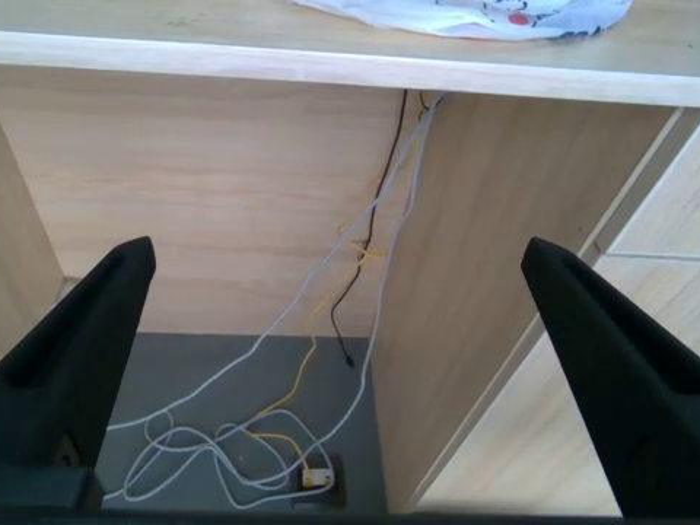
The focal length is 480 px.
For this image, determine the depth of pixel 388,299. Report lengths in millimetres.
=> 1095 millimetres
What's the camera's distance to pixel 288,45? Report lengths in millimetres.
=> 270 millimetres
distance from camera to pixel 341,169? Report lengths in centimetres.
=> 92.2 centimetres
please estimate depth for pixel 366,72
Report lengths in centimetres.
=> 27.9 centimetres
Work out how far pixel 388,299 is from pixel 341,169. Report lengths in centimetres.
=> 32.3 centimetres
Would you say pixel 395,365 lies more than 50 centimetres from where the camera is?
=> yes
